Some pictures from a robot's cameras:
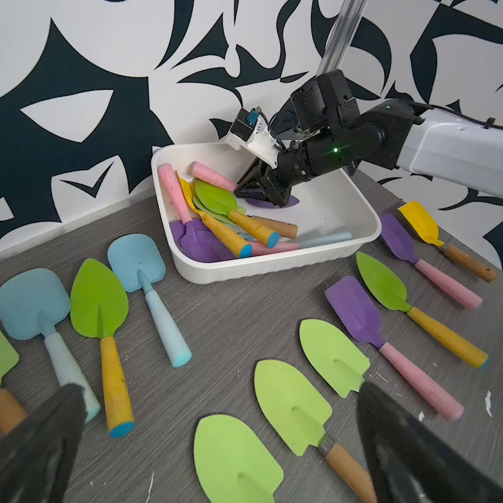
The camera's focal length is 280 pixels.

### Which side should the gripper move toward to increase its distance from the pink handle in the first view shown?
left

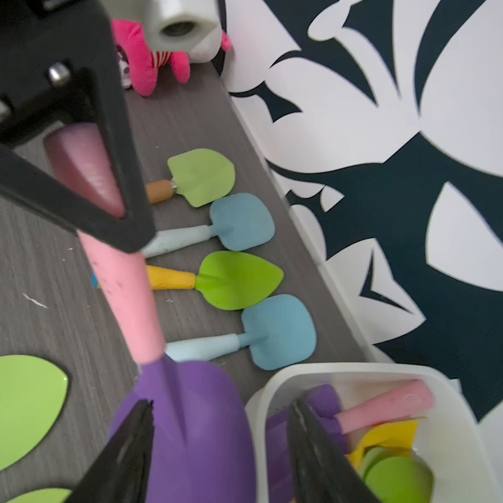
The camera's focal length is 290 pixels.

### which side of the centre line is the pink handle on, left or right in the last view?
right

